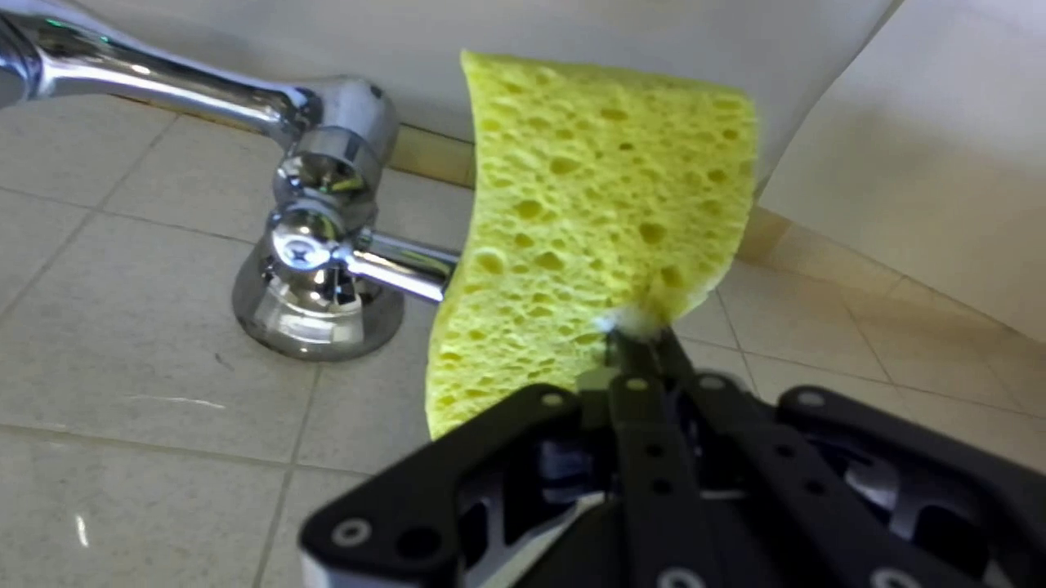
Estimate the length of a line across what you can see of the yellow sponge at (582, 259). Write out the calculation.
Actual size ≈ 6.2 cm
Edge pixels: (465, 246), (724, 275)
Size in pixels = √((724 - 465)² + (275 - 246)²) = 261 px
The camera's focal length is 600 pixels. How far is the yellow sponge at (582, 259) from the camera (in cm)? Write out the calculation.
Depth = focal length · actual size / size in pixels = 600 · 6.2 / 261 = 14.3 cm
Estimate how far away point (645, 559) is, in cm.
7.2
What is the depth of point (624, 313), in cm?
14.8
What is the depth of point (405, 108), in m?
0.36
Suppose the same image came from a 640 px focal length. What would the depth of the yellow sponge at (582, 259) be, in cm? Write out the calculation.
Depth = focal length · actual size / size in pixels = 640 · 6.2 / 261 = 15.2 cm
